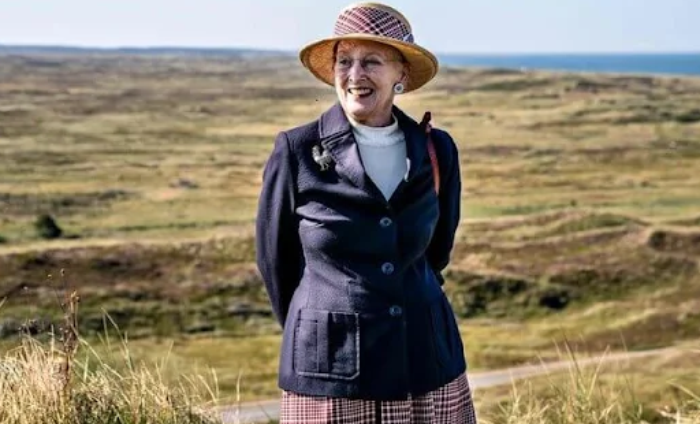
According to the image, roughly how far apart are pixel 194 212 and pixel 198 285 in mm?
15716

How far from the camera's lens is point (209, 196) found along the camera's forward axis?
59494 mm

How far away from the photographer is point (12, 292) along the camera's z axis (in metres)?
32.2

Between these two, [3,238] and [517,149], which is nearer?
[3,238]

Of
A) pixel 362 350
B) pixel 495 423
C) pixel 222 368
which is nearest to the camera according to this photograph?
pixel 362 350

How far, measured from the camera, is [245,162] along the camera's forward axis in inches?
2903

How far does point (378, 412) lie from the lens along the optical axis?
10.8ft

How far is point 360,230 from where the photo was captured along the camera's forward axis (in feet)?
10.4

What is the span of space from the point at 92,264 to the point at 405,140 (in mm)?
37972

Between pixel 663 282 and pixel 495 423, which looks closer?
pixel 495 423

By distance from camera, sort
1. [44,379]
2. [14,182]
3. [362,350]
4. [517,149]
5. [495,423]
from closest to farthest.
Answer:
1. [362,350]
2. [44,379]
3. [495,423]
4. [14,182]
5. [517,149]

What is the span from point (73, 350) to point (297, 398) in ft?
3.74

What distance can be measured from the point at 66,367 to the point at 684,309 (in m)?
33.4

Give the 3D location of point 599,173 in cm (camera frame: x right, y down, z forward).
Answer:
(1528, -238, 6712)

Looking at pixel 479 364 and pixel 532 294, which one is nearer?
pixel 479 364

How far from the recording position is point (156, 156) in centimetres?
7835

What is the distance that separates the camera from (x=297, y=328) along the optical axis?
3.24 metres

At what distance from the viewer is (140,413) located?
4164mm

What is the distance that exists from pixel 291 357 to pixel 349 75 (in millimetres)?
857

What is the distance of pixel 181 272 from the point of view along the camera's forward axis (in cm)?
4039

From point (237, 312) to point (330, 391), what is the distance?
33.4 meters

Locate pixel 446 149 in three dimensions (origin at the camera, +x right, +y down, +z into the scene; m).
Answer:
(0.30, -0.20, 3.45)

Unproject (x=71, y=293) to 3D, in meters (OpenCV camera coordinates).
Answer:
(-1.04, 0.30, 4.04)
